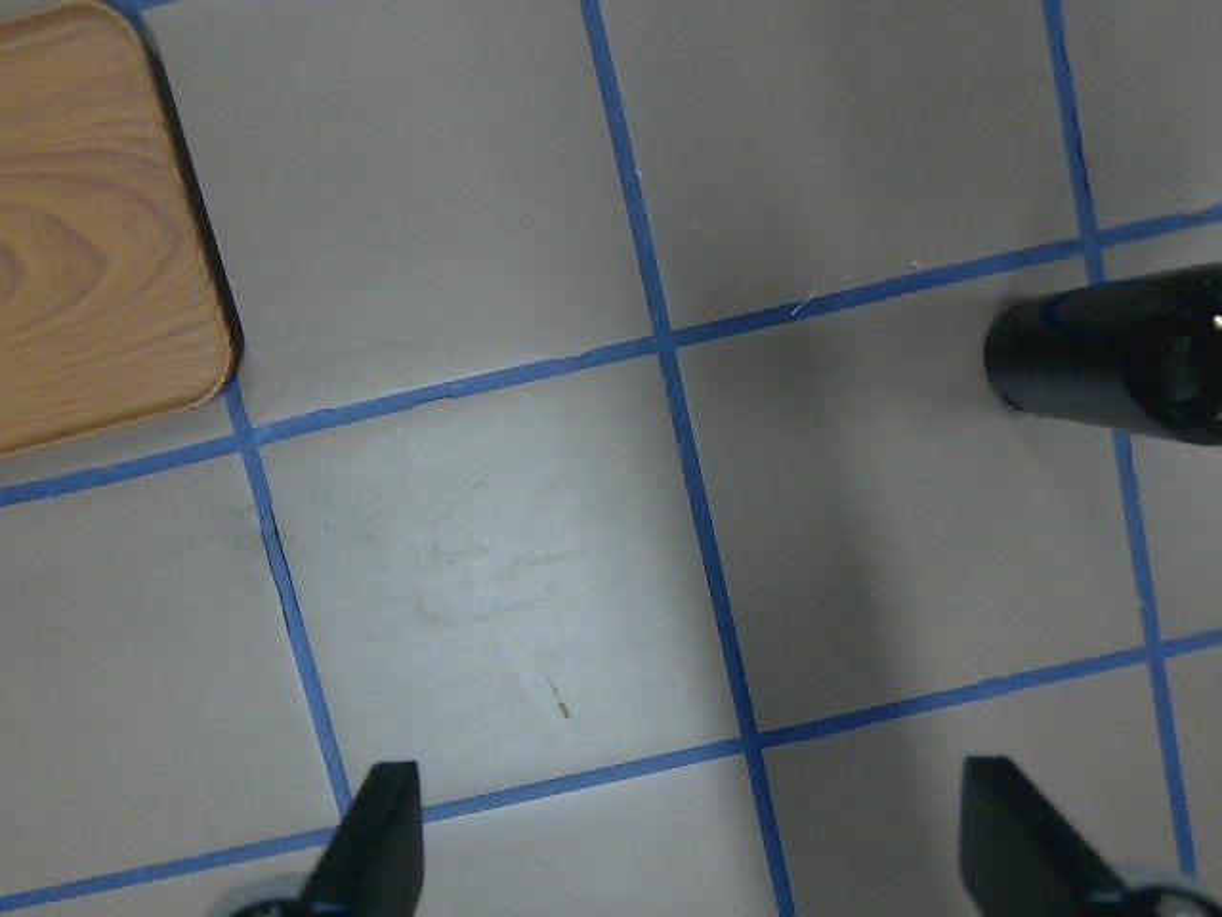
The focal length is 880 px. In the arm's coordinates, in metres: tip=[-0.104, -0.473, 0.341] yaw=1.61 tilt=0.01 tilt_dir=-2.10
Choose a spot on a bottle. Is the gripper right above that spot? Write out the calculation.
Bottle: at (1121, 354)
Where the gripper would land: (641, 501)
Error right in the image ≈ 0.193 m
Error up in the image ≈ 0.077 m
Image right, in the arm's axes = (cos(yaw), sin(yaw)) = (cos(1.61), sin(1.61)) = (-0.039, 0.999)
Image up, in the arm's axes = (-sin(yaw), cos(yaw)) = (-0.999, -0.039)
Move = error right × image right + error up × image up = 0.193 × (-0.039, 0.999) + 0.077 × (-0.999, -0.039) = (-0.084, 0.190) m
Goal = tip + move = (-0.104, -0.473) + (-0.084, 0.190) = (-0.188, -0.283) m
Length of the move = √((-0.084)² + 0.190²) = 0.208 m
Lined up (within 0.02 m)? 0.208 ≥ 0.02, so no
